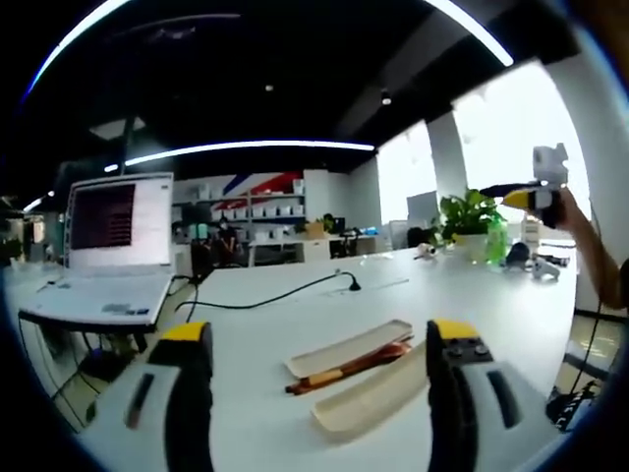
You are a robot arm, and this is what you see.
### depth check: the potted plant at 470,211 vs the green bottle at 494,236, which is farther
The potted plant

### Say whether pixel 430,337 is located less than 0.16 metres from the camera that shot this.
Yep

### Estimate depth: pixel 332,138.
About 3.754 metres

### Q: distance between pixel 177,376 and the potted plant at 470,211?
About 1.074 metres

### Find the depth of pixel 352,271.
About 0.854 metres

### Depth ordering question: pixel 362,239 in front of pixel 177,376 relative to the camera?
Nope

